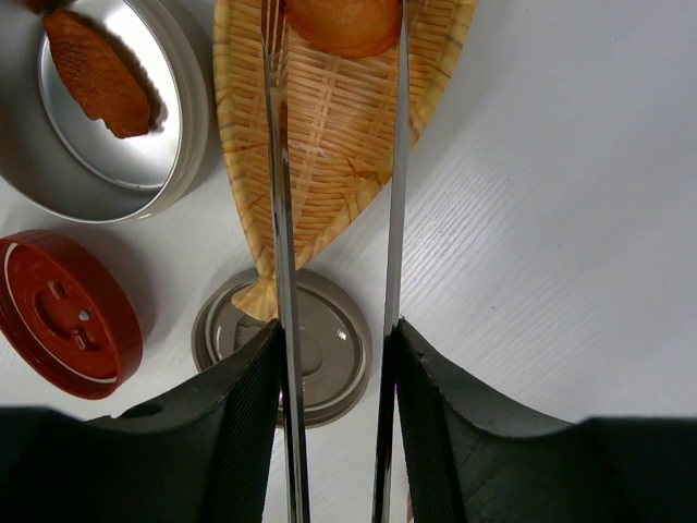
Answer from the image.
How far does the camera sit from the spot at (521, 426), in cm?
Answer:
Approximately 3.9 centimetres.
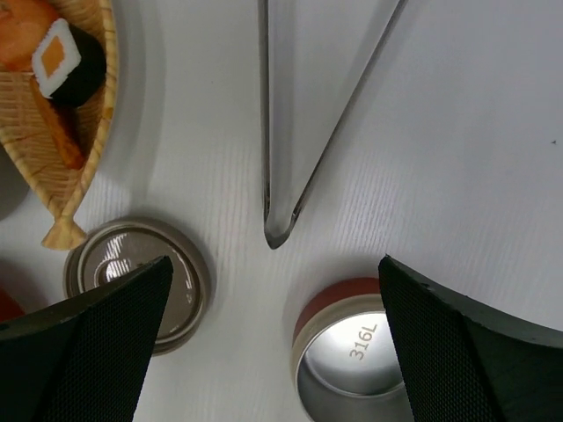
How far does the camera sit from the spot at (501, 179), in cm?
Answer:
Approximately 24.5 centimetres.
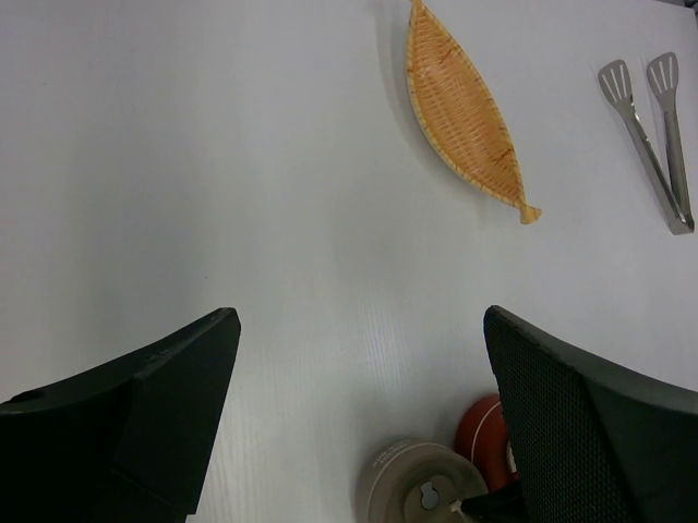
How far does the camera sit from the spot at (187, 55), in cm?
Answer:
Approximately 40.7 centimetres.
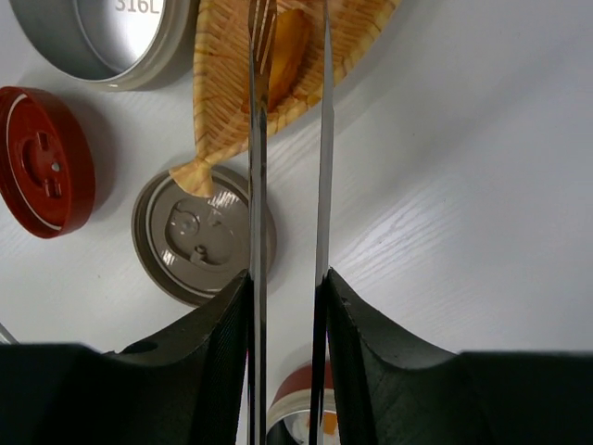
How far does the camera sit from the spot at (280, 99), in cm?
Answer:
Approximately 22.5 centimetres.
